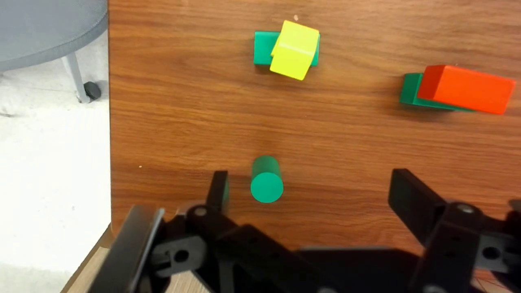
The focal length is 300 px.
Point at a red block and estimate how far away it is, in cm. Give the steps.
Location: (472, 88)
Opposite edges: (462, 107), (470, 70)
Size in the image = √((470 - 462)² + (107 - 70)²) = 38 px
Actual size ≈ 3.1 cm
Distance from the camera = focal length × actual size / size in the image = 300 × 3.1 / 38 = 24.5 cm
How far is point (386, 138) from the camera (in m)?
0.325
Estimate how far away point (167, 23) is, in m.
0.306
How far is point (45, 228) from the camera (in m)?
1.254
